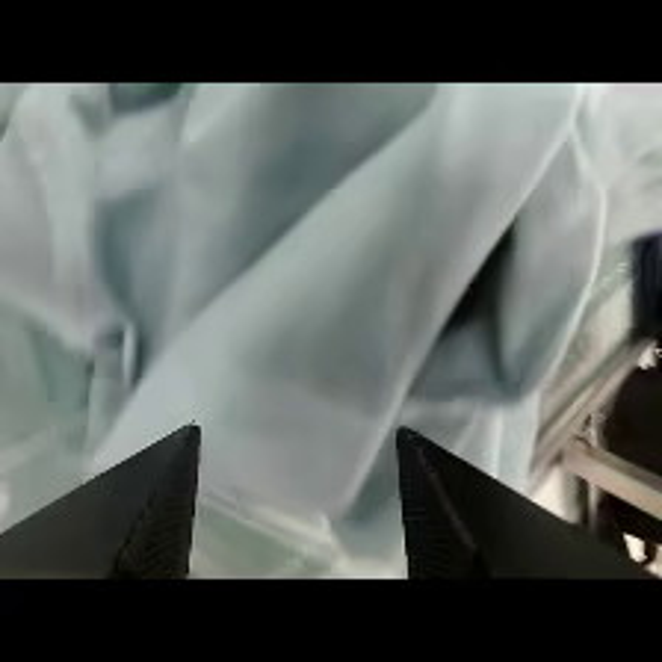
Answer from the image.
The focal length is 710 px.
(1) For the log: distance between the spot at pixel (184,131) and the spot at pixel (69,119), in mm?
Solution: 44 mm
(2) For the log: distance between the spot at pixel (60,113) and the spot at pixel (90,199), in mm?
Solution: 27 mm
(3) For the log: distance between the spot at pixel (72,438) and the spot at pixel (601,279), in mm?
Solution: 447 mm
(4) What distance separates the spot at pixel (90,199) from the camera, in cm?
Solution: 23.0 cm
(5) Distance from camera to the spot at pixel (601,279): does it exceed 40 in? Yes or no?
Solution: No
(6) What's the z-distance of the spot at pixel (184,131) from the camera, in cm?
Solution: 25.1 cm
